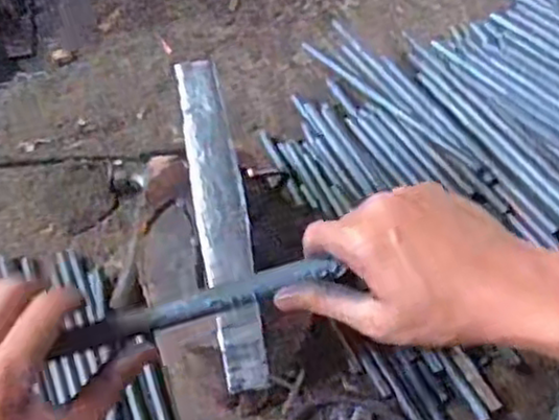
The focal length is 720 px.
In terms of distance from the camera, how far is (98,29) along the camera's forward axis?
1153 millimetres

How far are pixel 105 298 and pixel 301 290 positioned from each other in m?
0.589

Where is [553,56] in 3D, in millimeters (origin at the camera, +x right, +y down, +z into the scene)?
(375, -210, 982)

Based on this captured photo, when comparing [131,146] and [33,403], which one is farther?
[131,146]

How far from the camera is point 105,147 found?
106.9cm

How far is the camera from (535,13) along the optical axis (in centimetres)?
102.2

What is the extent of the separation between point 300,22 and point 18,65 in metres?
0.459

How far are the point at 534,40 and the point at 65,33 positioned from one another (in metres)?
0.718

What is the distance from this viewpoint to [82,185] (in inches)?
40.75

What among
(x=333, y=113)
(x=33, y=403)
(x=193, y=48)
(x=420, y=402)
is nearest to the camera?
(x=33, y=403)

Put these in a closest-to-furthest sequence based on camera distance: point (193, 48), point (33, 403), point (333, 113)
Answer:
point (33, 403) < point (333, 113) < point (193, 48)

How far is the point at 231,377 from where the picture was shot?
59.9 cm

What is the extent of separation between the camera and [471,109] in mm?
980

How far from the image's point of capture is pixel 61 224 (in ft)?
3.284

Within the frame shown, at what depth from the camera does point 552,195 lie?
36.13 inches

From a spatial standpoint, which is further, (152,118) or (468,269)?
(152,118)

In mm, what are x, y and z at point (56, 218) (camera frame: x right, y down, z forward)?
(-314, 12, 1005)

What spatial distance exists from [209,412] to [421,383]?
260 millimetres

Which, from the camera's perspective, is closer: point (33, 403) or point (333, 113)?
point (33, 403)

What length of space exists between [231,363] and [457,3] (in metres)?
0.813

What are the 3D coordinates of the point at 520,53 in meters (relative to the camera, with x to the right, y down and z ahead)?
(0.337, -0.219, 1.000)

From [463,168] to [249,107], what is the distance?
33.8cm

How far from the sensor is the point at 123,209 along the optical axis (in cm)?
100.2
